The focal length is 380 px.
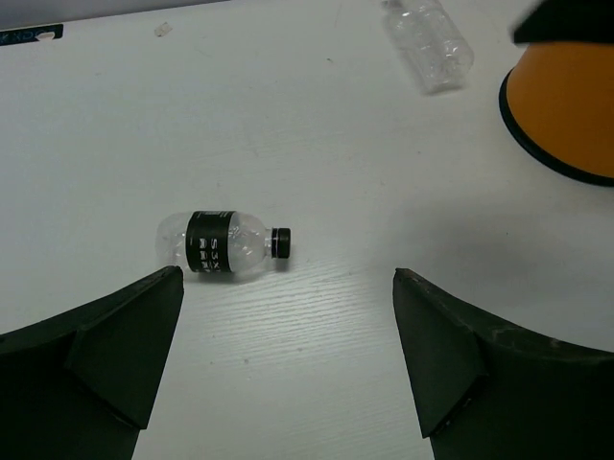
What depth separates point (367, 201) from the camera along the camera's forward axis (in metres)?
0.449

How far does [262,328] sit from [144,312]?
28.1 centimetres

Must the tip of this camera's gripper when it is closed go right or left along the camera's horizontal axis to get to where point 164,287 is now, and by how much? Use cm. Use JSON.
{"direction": "left", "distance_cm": 4.2}

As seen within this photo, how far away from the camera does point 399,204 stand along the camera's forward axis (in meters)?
0.447

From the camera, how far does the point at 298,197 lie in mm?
451

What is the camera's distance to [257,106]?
1.683 feet

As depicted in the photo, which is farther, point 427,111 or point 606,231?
point 427,111

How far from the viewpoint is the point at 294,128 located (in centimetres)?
49.6

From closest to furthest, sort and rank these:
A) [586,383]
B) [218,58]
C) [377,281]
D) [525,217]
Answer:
[586,383]
[377,281]
[525,217]
[218,58]

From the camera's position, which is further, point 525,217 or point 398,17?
point 398,17

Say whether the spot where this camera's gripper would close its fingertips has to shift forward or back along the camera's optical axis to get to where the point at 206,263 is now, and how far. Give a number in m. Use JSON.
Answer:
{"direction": "forward", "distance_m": 0.225}

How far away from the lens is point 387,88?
20.75 inches

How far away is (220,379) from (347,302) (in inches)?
5.87

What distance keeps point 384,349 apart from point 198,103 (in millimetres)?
397

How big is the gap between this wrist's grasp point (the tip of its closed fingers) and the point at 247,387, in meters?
0.254

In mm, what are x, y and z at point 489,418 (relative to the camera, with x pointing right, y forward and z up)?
(37, 72, -36)

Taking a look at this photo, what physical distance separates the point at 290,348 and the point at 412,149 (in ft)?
0.953

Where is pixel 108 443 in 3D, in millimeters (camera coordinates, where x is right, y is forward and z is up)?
(-49, 95, -53)

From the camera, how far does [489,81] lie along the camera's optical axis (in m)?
0.533

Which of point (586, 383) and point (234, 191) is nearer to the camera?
point (586, 383)

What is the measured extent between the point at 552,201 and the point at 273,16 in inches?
19.05

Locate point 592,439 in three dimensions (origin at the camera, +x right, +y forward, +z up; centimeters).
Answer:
(4.0, 5.1, -2.8)

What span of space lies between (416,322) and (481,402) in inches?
1.68

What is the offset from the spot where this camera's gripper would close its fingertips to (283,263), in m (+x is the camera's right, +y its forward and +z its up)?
(-0.013, 0.267, -0.016)

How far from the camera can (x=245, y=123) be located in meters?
0.500

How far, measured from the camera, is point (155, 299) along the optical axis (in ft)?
0.405

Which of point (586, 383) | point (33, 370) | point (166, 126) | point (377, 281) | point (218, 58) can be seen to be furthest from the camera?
point (218, 58)
